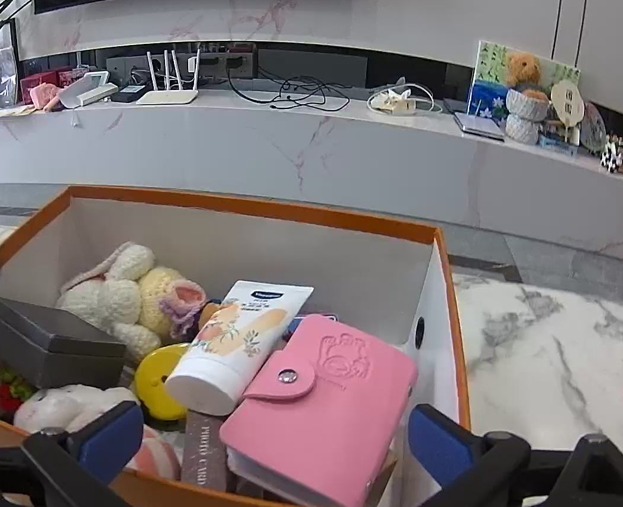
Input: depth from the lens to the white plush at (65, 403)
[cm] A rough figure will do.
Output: 20 cm.
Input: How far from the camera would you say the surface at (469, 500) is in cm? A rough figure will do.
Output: 6 cm.
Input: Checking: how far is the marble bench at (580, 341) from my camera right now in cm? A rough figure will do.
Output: 39 cm.
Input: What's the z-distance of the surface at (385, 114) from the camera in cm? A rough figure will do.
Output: 136 cm.
